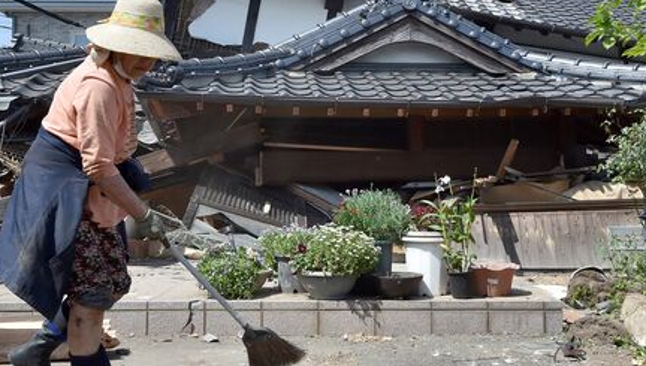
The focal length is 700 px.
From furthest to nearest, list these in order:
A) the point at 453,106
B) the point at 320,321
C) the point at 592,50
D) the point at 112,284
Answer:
the point at 592,50 > the point at 453,106 > the point at 320,321 > the point at 112,284

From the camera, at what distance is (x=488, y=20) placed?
469 inches

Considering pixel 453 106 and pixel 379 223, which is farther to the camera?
pixel 453 106

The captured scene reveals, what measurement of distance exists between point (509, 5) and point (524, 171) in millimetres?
5301

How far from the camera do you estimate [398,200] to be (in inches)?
230

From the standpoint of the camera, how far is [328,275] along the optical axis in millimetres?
5066

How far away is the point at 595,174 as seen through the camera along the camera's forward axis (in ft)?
27.6

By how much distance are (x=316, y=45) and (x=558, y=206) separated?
332 cm

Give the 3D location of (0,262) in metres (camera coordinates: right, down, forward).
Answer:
(-1.58, 0.39, 3.38)

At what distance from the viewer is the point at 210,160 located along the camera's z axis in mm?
8070

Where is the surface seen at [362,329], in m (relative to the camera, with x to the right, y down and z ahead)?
(0.28, 1.05, 5.10)

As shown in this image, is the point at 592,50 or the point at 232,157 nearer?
the point at 232,157

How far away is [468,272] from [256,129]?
11.3ft

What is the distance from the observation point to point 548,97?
759cm

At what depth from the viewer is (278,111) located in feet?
24.6

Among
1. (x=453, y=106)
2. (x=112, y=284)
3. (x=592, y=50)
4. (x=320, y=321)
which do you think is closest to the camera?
(x=112, y=284)

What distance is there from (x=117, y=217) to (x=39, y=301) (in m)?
0.55

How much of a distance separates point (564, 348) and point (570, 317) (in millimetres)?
1120

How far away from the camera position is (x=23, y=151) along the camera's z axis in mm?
8868

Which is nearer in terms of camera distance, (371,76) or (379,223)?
(379,223)

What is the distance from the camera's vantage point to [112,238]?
11.8 ft

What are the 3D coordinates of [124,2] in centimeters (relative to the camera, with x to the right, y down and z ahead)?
(-104, -95, 362)

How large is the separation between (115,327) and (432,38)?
214 inches
